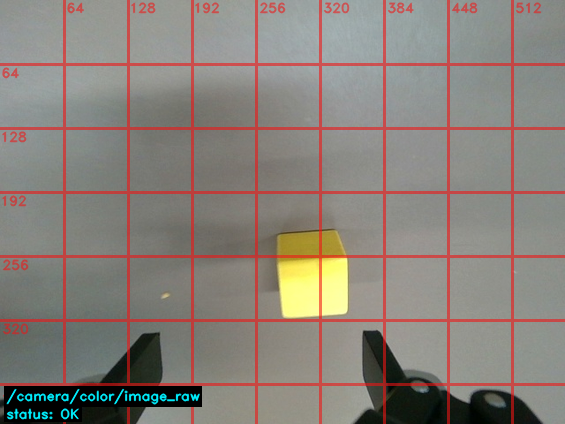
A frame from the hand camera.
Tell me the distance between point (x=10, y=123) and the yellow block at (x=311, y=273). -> 25.0 centimetres.
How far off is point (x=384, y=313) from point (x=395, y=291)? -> 2.6 centimetres.
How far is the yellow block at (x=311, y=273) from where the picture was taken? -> 25.0 centimetres.
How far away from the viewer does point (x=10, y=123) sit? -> 25.4 centimetres.
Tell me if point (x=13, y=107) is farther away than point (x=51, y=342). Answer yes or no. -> No.
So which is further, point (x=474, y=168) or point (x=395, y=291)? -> Point (x=395, y=291).
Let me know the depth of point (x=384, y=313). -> 32.1 centimetres.
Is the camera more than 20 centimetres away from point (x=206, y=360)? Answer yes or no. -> Yes.
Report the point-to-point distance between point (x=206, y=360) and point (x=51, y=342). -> 15.1 centimetres.
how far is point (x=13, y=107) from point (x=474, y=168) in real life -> 35.3 centimetres.
